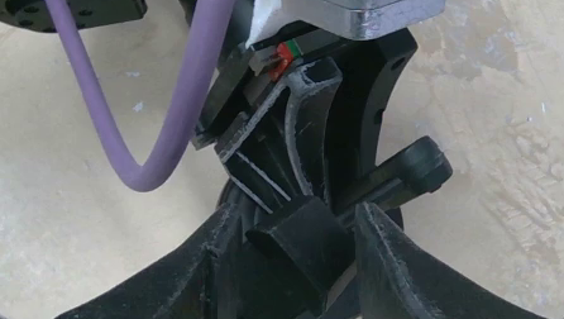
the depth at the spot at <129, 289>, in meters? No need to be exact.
Somewhere near 0.09m.
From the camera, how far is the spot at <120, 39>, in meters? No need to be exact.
About 0.36m from the camera.
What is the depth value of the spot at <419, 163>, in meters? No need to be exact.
Estimated at 0.19m.
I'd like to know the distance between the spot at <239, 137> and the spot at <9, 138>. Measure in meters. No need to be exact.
Best guess: 0.18m.
